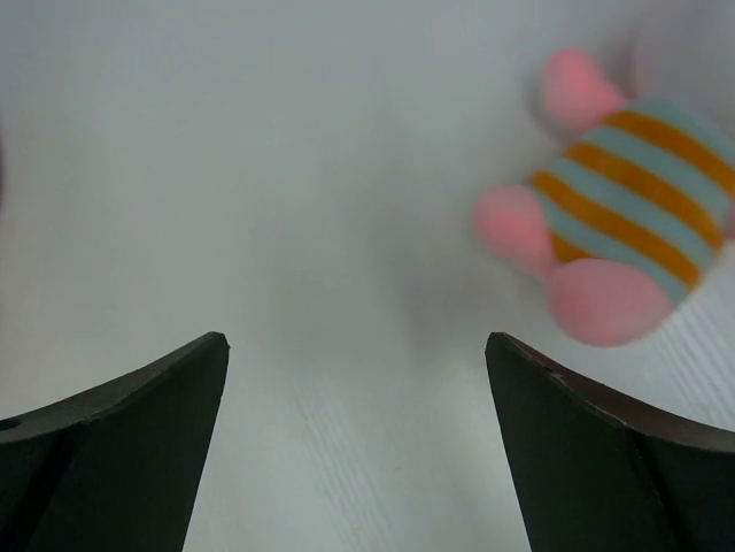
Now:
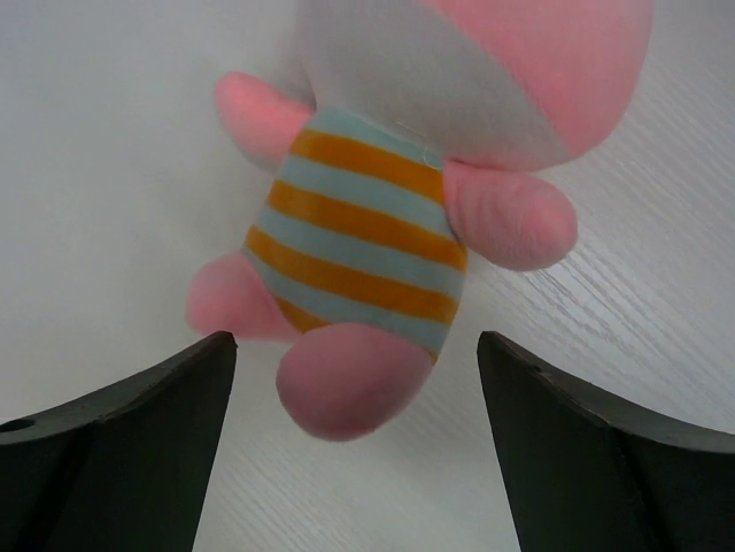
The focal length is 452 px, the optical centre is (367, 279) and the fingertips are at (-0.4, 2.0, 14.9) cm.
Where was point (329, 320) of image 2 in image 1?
[602, 256]
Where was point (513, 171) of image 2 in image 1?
out of view
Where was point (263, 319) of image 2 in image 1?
[537, 242]
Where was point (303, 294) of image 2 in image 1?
[583, 233]
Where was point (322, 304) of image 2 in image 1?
[599, 244]
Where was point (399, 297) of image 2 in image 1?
[668, 257]
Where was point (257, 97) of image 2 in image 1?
[590, 73]
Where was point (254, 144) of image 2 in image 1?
[571, 109]
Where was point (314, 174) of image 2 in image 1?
[632, 146]
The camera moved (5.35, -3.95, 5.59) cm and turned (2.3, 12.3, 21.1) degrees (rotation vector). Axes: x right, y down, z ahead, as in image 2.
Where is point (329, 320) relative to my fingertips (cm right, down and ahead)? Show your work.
Same point in image 1: (602, 256)
Lens distortion: small
Corrected for the turn = (602, 256) rotated by (-2.3, -12.3, -21.1) degrees = (473, 215)
Parallax in x = 473 − 329 = 144 px
Pixels from centre = 473 − 367 = 106 px
Depth = (focal length × move right − pixels from centre × move ahead) / parallax = (452 × 5.35 − 106 × 5.59) / 144 = (2418.2 − 592.54) / 144 = 1825.66 / 144 = 12.7 cm
Right of the camera = (x − centre x) × depth / focal length = (329 − 367) × 12.7 / 452 = -1.1 cm
Down from the camera = (y − centre y) × depth / focal length = (320 − 279) × 12.7 / 452 = 1.2 cm
From the fingertips = (right, down, depth) − fingertips = (-1.1, 1.2, 12.7) − (-0.4, 2.0, 14.9) = (-0.7, -0.8, -2.2) cm
Between the fingers? no
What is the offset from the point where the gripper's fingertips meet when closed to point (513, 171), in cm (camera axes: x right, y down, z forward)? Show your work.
Same point in image 1: out of view, so can't triangulate
Depth by eye ≈ 13.3 cm
Right of the camera = (x − centre x) × depth / focal length = (513 − 367) × 13.3 / 452 = 4.3 cm
Down from the camera = (y − centre y) × depth / focal length = (171 − 279) × 13.3 / 452 = -3.2 cm
From the fingertips = (right, down, depth) − fingertips = (4.3, -3.2, 13.3) − (-0.4, 2.0, 14.9) = (4.7, -5.2, -1.6) cm
Between the fingers? no
